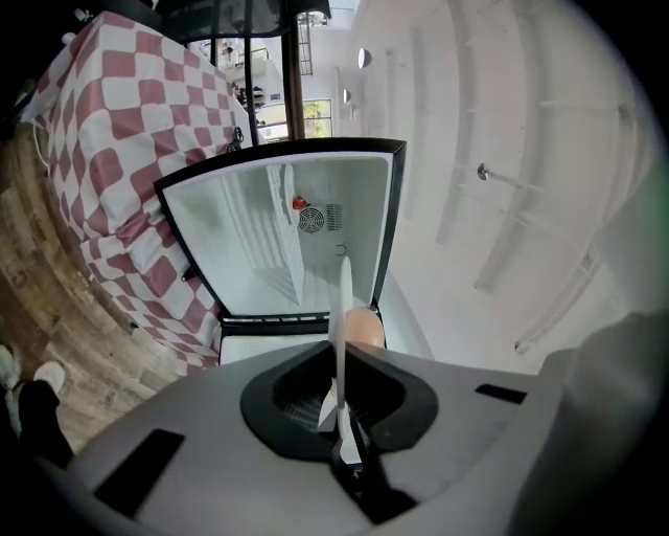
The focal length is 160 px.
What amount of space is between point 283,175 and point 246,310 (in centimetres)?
37.9

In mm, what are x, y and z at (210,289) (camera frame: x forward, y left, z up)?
(349, 322, -59)

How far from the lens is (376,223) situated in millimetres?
297

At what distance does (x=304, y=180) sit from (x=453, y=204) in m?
2.914

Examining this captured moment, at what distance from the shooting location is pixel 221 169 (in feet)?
0.634

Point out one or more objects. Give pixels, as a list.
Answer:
- plate (344,305)
- egg (363,328)

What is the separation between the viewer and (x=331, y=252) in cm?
55.0

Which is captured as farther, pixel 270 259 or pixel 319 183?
pixel 270 259

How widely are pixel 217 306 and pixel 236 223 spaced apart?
10.34 inches

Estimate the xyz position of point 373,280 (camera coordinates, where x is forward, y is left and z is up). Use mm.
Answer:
(364, -92, -31)

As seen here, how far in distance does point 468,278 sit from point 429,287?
2.563 ft

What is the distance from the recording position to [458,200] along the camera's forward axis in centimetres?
209.1

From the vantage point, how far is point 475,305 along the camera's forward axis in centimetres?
179.8

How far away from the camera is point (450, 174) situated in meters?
2.028

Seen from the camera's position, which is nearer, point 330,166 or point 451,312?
point 330,166

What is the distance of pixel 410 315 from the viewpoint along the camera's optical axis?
6.316 feet

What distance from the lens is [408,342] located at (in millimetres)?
1655

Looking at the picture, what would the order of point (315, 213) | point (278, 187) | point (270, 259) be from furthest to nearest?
point (270, 259)
point (315, 213)
point (278, 187)
